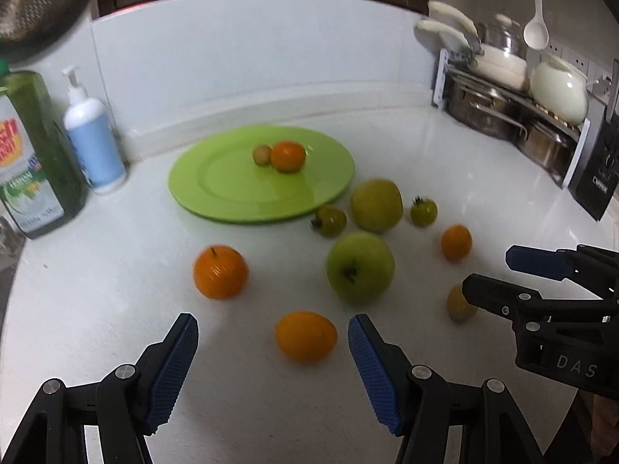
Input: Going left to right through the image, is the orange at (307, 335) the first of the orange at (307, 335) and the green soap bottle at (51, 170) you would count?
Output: no
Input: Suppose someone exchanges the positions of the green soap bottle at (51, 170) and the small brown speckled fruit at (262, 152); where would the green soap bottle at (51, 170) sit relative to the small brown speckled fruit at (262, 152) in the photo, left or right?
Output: right
